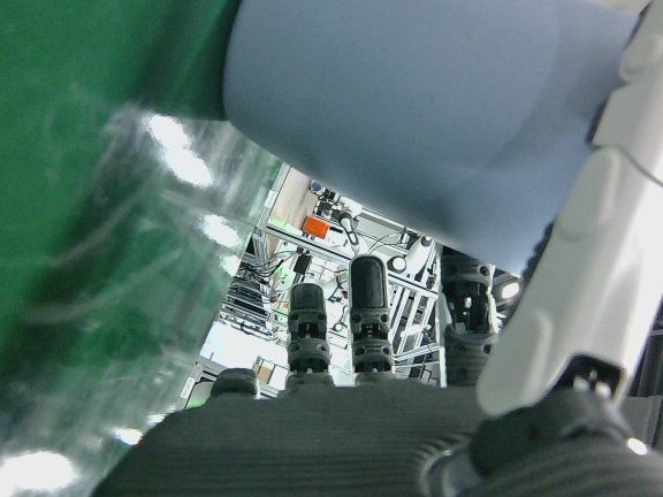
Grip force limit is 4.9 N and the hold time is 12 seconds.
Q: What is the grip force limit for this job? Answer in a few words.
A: 4.9 N
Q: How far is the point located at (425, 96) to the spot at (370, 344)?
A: ~12.1 centimeters
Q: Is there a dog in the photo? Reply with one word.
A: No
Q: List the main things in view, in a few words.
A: Robotic fingers, pale blue-grey object, green surface, cluttered racks, cables
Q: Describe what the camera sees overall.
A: A robotic hand with dark, jointed fingers and a white thumb-like part is close to a smooth, pale blue-grey object. A shiny green surface fills the left side. Behind the fingers is a cluttered workspace with racks, cables and a small orange item.
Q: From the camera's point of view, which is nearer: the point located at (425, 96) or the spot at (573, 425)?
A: The spot at (573, 425), by the look of it.
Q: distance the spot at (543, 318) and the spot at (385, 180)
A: Around 7.9 centimeters, point to point.
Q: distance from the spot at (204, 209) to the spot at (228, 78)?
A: Roughly 5.0 centimeters in a straight line.
